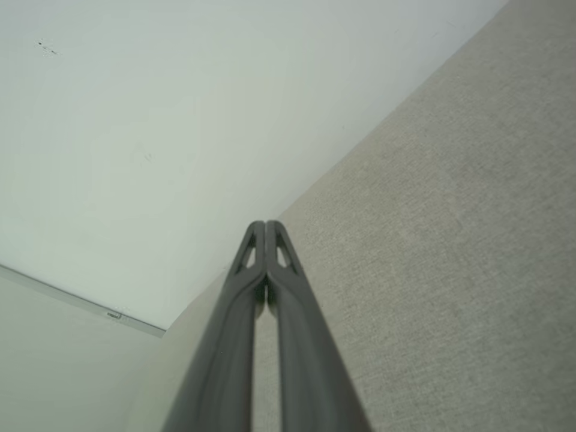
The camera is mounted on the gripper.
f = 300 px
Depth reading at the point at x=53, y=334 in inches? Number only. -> 36.5
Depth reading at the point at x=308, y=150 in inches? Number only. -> 24.7
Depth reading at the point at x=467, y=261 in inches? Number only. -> 7.9
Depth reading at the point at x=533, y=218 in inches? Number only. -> 7.3
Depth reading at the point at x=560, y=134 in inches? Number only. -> 7.8
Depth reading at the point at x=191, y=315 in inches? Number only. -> 24.9
